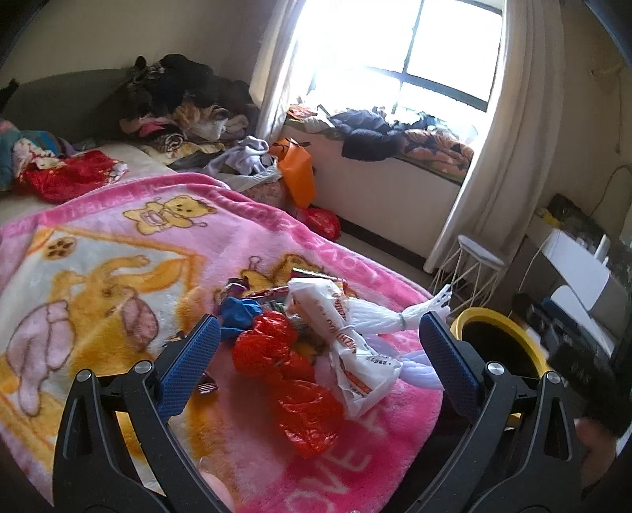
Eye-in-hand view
Operator: Give the depth of the pink blanket @ <119, 245> relative to the camera.
Robot: about 0.336 m
Operator: How much distance separates the camera from the point at <377, 228>?
Robot: about 1.689 m
Operator: depth check: the blue scrap @ <241, 312> beyond the white printed bag @ <348, 339>? Reply YES or NO.
Robot: YES
Operator: What's the length of the vector from the red plastic bag @ <288, 379> to the blue scrap @ <241, 312>?
Robot: about 0.096 m
